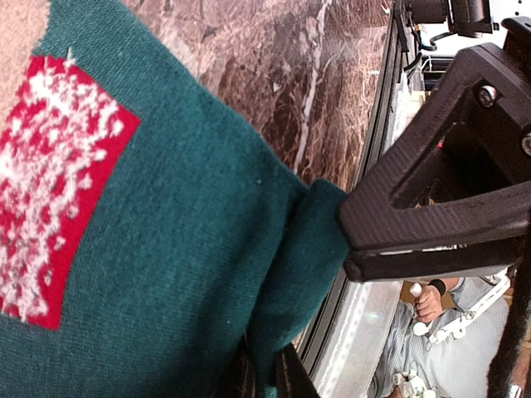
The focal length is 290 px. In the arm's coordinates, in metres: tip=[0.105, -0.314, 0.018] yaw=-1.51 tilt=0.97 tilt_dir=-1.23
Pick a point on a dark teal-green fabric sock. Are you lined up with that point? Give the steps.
Dark teal-green fabric sock: pixel (209, 249)
Going straight down, the gripper lands at: (262, 347)
Gap right in the picture ≈ -0.020 m
Gap up in the picture ≈ 0.044 m
Picture right, in the arm's axes = (cos(yaw), sin(yaw)) = (cos(-1.51), sin(-1.51)) = (0.061, -0.998)
Picture up, in the arm's axes = (-sin(yaw), cos(yaw)) = (0.998, 0.061)
Move = gap right × picture right + gap up × picture up = -0.020 × (0.061, -0.998) + 0.044 × (0.998, 0.061) = (0.043, 0.023) m
Goal = tip + move = (0.105, -0.314) + (0.043, 0.023) = (0.148, -0.291) m
Length of the move = √(0.043² + 0.023²) = 0.049 m
Lined up (within 0.02 m)? 0.049 ≥ 0.02, so no
